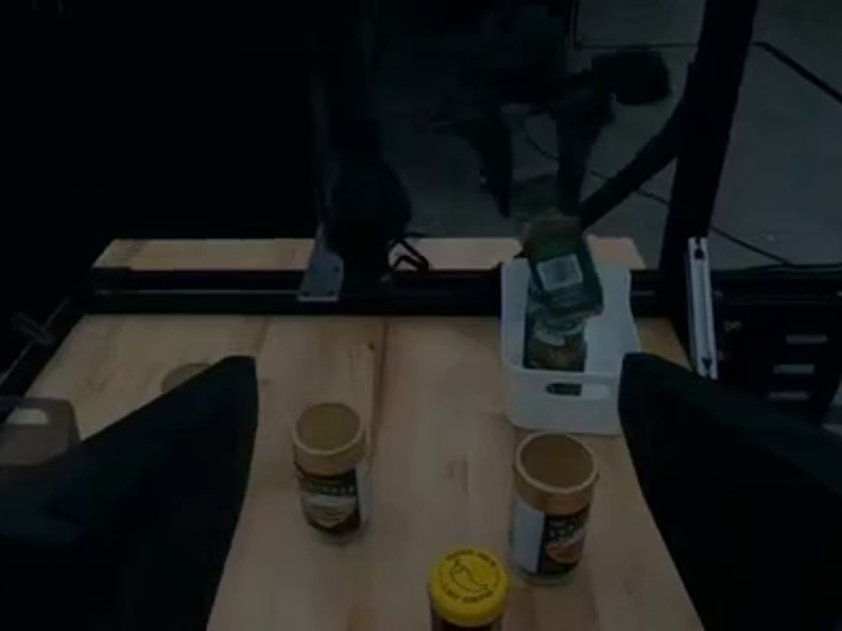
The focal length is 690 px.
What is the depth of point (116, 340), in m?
0.835
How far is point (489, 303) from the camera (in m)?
0.835
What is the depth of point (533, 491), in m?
0.482
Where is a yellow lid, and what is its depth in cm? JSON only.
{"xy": [470, 583], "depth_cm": 41.9}
